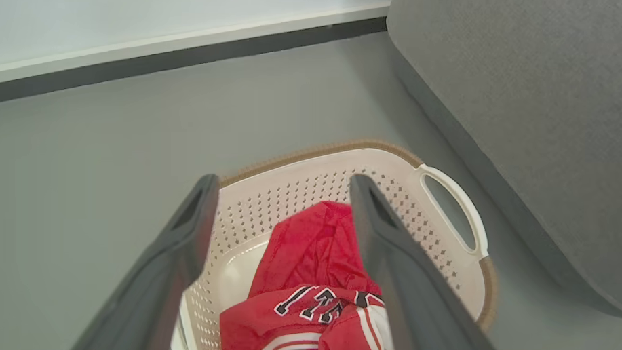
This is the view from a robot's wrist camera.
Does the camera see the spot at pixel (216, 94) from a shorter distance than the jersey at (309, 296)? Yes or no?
No.
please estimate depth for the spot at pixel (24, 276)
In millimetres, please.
The depth is 375 mm.
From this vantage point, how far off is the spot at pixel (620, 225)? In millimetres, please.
Roughly 336 mm from the viewpoint.
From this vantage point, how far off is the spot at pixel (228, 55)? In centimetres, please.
62.0 cm.
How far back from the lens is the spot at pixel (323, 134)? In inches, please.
The depth is 22.5 in.
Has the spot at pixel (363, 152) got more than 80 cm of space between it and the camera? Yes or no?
No.
